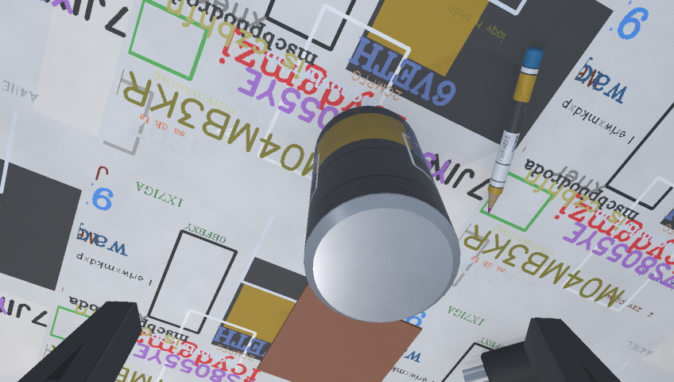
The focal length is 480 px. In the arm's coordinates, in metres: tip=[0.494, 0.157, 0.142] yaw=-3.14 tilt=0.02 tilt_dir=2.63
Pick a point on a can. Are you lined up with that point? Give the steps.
Can: at (376, 220)
Where the gripper would land: (335, 55)
Error right in the image ≈ 0.018 m
Error up in the image ≈ -0.038 m
Image right, in the arm's axes = (cos(yaw), sin(yaw)) = (cos(-3.14), sin(-3.14)) = (-1.000, -0.002)
Image up, in the arm's axes = (-sin(yaw), cos(yaw)) = (0.002, -1.000)
Move = error right × image right + error up × image up = 0.018 × (-1.000, -0.002) + (-0.038) × (0.002, -1.000) = (-0.018, 0.038) m
Target = tip + move = (0.494, 0.157) + (-0.018, 0.038) = (0.476, 0.195) m
Length of the move = √((-0.018)² + 0.038²) = 0.042 m
Lined up (within 0.02 m)? 0.042 ≥ 0.02, so no
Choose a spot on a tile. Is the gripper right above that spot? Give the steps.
Tile: at (335, 345)
Where the gripper would land: (335, 55)
Error right in the image ≈ 0.008 m
Error up in the image ≈ -0.226 m
Image right, in the arm's axes = (cos(yaw), sin(yaw)) = (cos(-3.14), sin(-3.14)) = (-1.000, -0.002)
Image up, in the arm's axes = (-sin(yaw), cos(yaw)) = (0.002, -1.000)
Move = error right × image right + error up × image up = 0.008 × (-1.000, -0.002) + (-0.226) × (0.002, -1.000) = (-0.008, 0.226) m
Target = tip + move = (0.494, 0.157) + (-0.008, 0.226) = (0.486, 0.383) m
Length of the move = √((-0.008)² + 0.226²) = 0.226 m
Lined up (within 0.02 m)? 0.226 ≥ 0.02, so no
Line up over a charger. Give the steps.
Charger: at (503, 366)
Where the gripper would land: (335, 55)
Error right in the image ≈ 0.136 m
Error up in the image ≈ -0.222 m
Image right, in the arm's axes = (cos(yaw), sin(yaw)) = (cos(-3.14), sin(-3.14)) = (-1.000, -0.002)
Image up, in the arm's axes = (-sin(yaw), cos(yaw)) = (0.002, -1.000)
Move = error right × image right + error up × image up = 0.136 × (-1.000, -0.002) + (-0.222) × (0.002, -1.000) = (-0.136, 0.222) m
Target = tip + move = (0.494, 0.157) + (-0.136, 0.222) = (0.358, 0.379) m
Length of the move = √((-0.136)² + 0.222²) = 0.260 m
Lined up before moving (within 0.02 m)? 0.260 ≥ 0.02, so no
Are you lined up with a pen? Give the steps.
Pen: at (514, 122)
Where the gripper would land: (335, 55)
Error right in the image ≈ 0.110 m
Error up in the image ≈ -0.034 m
Image right, in the arm's axes = (cos(yaw), sin(yaw)) = (cos(-3.14), sin(-3.14)) = (-1.000, -0.002)
Image up, in the arm's axes = (-sin(yaw), cos(yaw)) = (0.002, -1.000)
Move = error right × image right + error up × image up = 0.110 × (-1.000, -0.002) + (-0.034) × (0.002, -1.000) = (-0.110, 0.034) m
Target = tip + move = (0.494, 0.157) + (-0.110, 0.034) = (0.384, 0.191) m
Length of the move = √((-0.110)² + 0.034²) = 0.115 m
Lined up (within 0.02 m)? 0.115 ≥ 0.02, so no
